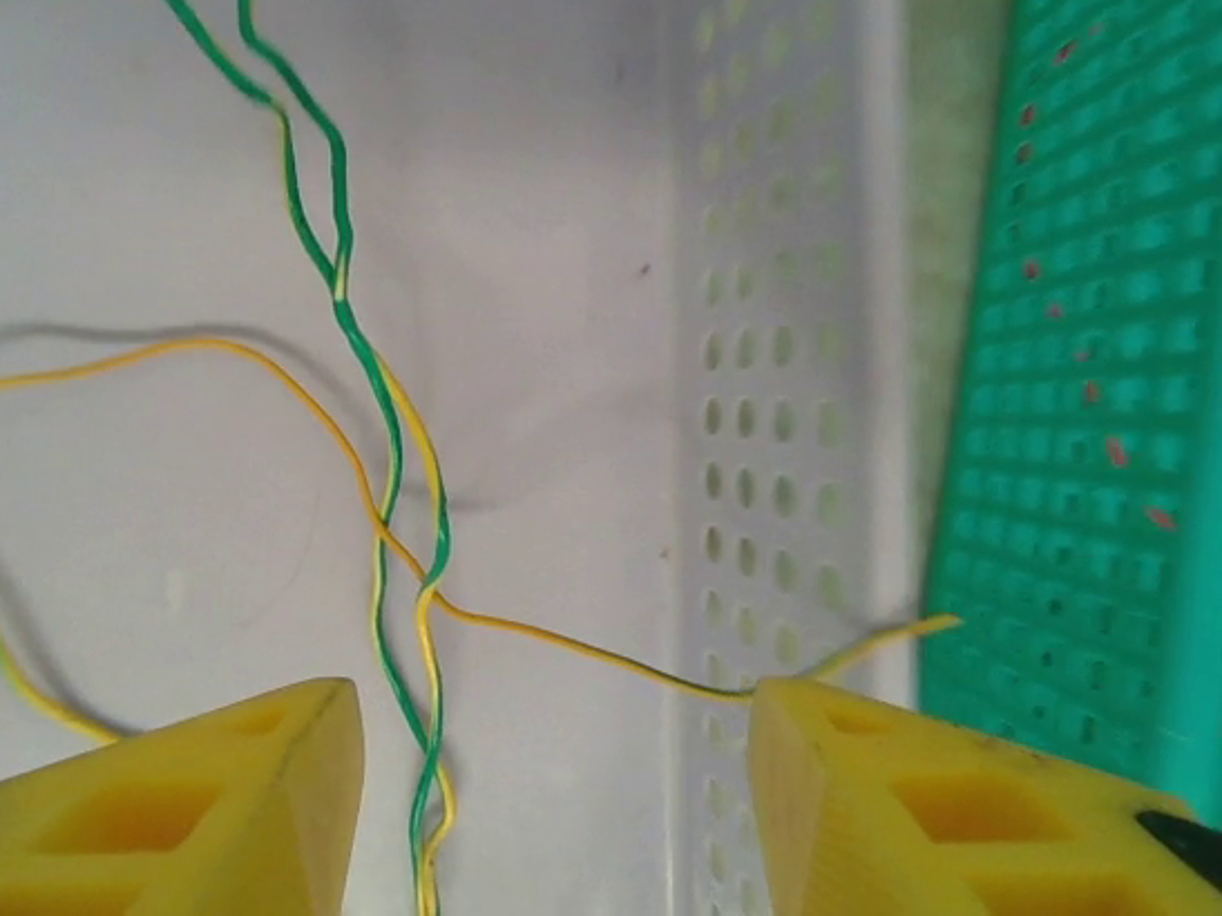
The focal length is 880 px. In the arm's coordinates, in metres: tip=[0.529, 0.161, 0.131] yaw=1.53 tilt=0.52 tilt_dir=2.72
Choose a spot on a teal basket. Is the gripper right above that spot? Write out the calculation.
Teal basket: pixel (1100, 546)
Where the gripper would land: (450, 555)
Gap right in the image ≈ 0.112 m
Gap up in the image ≈ 0.008 m
Image right, in the arm's axes = (cos(yaw), sin(yaw)) = (cos(1.53), sin(1.53)) = (0.041, 0.999)
Image up, in the arm's axes = (-sin(yaw), cos(yaw)) = (-0.999, 0.041)
Move = gap right × image right + gap up × image up = 0.112 × (0.041, 0.999) + 0.008 × (-0.999, 0.041) = (-0.003, 0.112) m
Target = tip + move = (0.529, 0.161) + (-0.003, 0.112) = (0.526, 0.273) m
Length of the move = √((-0.003)² + 0.112²) = 0.112 m
Lined up (within 0.02 m)? 0.112 ≥ 0.02, so no
